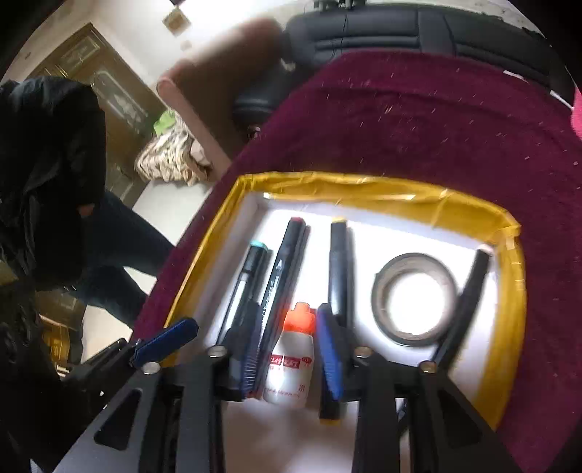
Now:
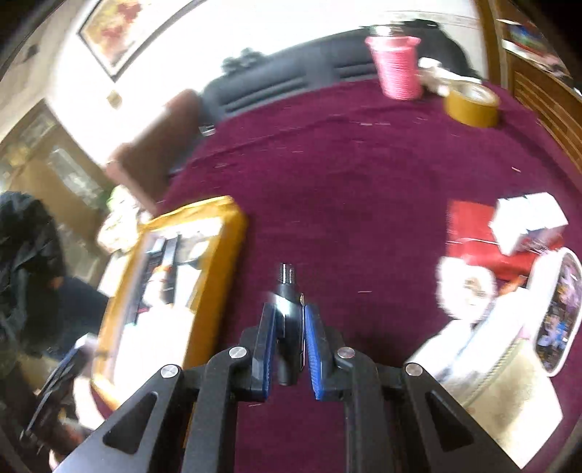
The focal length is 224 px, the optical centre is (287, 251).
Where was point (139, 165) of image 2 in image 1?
[198, 88]
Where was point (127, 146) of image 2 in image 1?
[186, 64]
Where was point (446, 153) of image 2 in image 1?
out of view
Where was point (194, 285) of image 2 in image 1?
hidden
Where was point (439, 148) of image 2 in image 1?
out of view
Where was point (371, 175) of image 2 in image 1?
out of view
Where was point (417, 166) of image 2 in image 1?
out of view
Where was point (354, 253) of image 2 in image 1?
out of view
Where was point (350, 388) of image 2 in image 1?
on the gripper
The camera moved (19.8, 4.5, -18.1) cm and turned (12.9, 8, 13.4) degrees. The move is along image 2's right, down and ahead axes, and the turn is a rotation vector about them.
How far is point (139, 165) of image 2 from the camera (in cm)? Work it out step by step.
In image 1: (198, 88)
Lens distortion: too large to triangulate
Depth by eye ≈ 109.2 cm
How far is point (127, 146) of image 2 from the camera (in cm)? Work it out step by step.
In image 1: (186, 64)
Lens distortion: too large to triangulate
Depth by eye ≈ 98.2 cm
